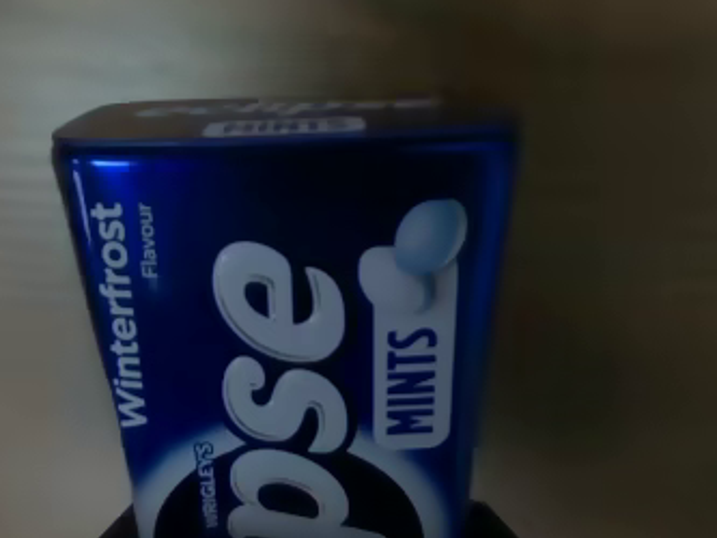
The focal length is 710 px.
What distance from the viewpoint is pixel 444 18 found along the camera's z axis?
0.131 meters

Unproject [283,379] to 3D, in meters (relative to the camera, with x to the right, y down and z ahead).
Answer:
(-0.007, 0.010, 0.062)

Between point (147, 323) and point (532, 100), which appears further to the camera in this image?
point (532, 100)

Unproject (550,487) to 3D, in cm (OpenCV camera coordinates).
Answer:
(4.1, 4.7, 15.2)

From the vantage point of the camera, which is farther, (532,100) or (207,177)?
(532,100)

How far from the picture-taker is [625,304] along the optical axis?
144mm

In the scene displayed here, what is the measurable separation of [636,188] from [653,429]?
2.01 inches

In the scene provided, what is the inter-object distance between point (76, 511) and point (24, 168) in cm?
7.3

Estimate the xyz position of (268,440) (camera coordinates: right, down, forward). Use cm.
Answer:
(-0.8, 1.6, 6.4)

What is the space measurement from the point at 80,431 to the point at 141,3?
86mm

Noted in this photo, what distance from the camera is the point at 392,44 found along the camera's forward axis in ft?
0.432

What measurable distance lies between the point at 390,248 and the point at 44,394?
0.111m

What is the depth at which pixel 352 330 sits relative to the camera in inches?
2.39

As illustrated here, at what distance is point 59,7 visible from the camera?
0.127 m

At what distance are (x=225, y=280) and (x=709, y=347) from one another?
121 millimetres

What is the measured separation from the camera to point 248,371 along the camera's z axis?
62mm

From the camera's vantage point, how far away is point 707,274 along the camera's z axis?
14.4 centimetres

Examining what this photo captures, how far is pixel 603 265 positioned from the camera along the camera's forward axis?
142 mm

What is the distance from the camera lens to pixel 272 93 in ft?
0.436

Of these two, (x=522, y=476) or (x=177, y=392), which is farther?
(x=522, y=476)
